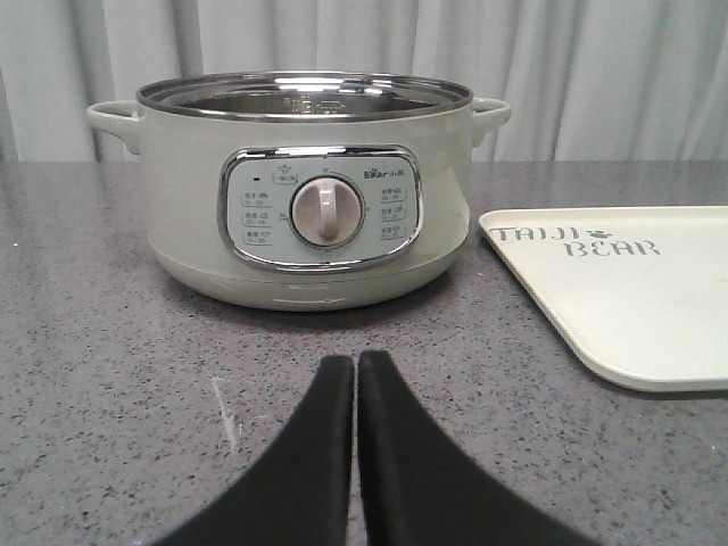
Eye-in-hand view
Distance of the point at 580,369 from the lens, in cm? 32.3 cm
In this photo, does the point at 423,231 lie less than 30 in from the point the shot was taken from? yes
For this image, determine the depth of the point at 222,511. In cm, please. 6.5 cm
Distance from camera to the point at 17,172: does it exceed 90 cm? no
